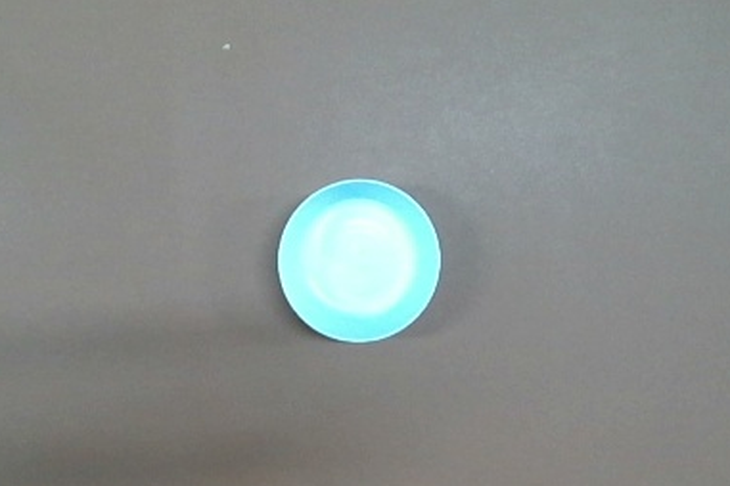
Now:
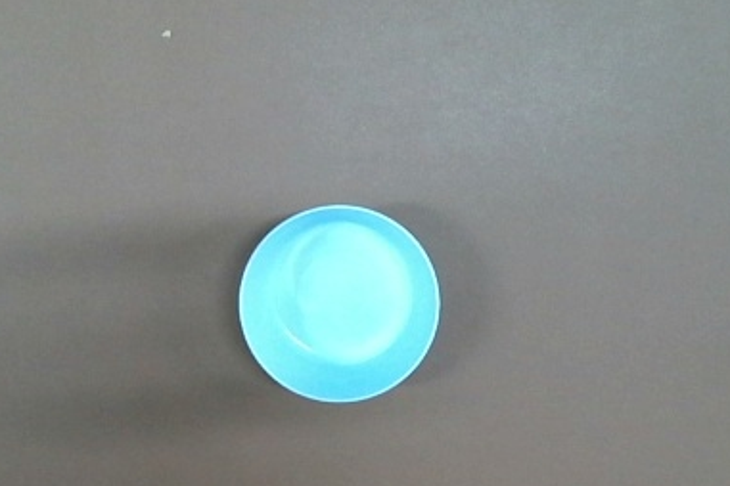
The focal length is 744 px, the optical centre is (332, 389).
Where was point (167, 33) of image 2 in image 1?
[225, 46]
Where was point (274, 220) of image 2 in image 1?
[308, 193]
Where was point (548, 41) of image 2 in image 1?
[528, 58]
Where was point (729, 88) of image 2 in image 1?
[671, 98]
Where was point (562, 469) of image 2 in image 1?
[541, 412]
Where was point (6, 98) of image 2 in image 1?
[95, 94]
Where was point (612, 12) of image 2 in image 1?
[577, 37]
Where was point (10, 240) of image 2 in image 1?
[90, 208]
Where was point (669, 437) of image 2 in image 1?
[630, 385]
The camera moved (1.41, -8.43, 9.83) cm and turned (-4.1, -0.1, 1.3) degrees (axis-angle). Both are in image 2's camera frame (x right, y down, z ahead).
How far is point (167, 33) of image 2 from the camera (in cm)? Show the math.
Same point in image 1: (225, 46)
Lens distortion: small
With the camera's turn undone = (225, 46) rotated by (4.1, 0.1, -1.3) degrees = (214, -18)
Shift in y = -18 − 33 = -51 px
Pixels from centre = -18 − 389 = -407 px
Depth = (focal length × move down − pixels from centre × move ahead) ÷ shift = (744 × (-8.43) − (-407) × 9.83) ÷ (-51) = (-6271.92 − (-4000.81)) ÷ (-51) = -2271.11 ÷ (-51) = 44.5 cm
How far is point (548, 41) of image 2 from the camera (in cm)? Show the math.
Same point in image 1: (528, 58)
Lens distortion: small
With the camera's turn undone = (528, 58) rotated by (4.1, 0.1, -1.3) degrees = (528, -13)
Shift in y = -13 − 41 = -54 px
Pixels from centre = -13 − 389 = -402 px
Depth = (focal length × move down − pixels from centre × move ahead) ÷ shift = (744 × (-8.43) − (-402) × 9.83) ÷ (-54) = (-6271.92 − (-3951.66)) ÷ (-54) = -2320.26 ÷ (-54) = 43.0 cm
